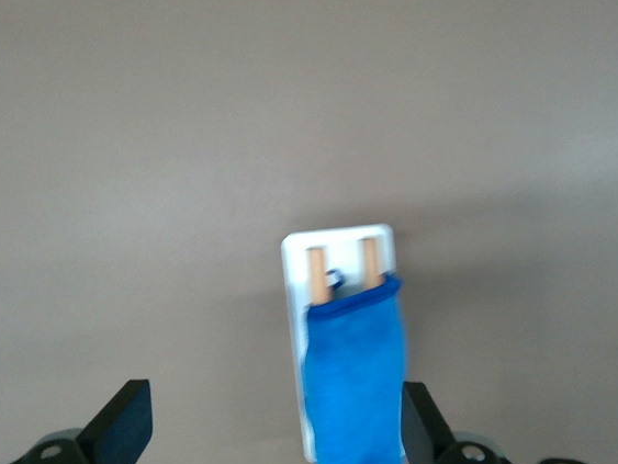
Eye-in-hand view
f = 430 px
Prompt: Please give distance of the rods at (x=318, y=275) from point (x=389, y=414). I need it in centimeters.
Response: Around 12.1 cm.

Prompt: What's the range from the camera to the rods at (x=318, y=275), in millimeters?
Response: It's roughly 298 mm from the lens.

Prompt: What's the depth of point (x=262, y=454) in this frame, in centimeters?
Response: Maybe 44.4 cm.

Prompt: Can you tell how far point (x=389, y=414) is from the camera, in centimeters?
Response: Maybe 31.6 cm.

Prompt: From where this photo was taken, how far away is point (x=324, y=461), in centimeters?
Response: About 30.6 cm.

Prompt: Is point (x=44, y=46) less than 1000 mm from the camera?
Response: yes

